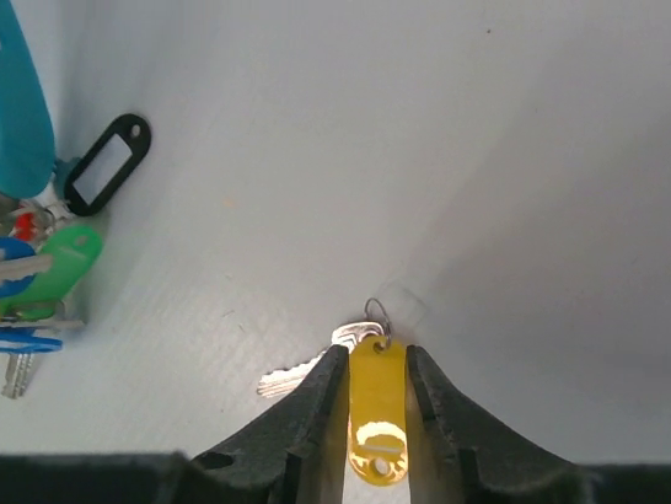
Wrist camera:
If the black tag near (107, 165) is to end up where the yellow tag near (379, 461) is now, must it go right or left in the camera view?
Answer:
right
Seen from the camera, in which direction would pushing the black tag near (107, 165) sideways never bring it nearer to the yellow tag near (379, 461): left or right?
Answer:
left
